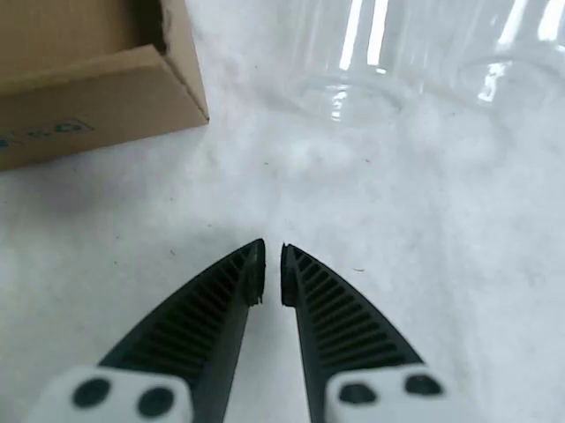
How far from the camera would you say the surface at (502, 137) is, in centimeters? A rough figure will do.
20 cm

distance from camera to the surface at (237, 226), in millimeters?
187 mm

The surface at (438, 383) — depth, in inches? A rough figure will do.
3 in

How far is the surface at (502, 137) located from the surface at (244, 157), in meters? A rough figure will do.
0.13 m

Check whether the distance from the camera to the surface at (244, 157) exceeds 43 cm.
No

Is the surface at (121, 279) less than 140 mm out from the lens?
No

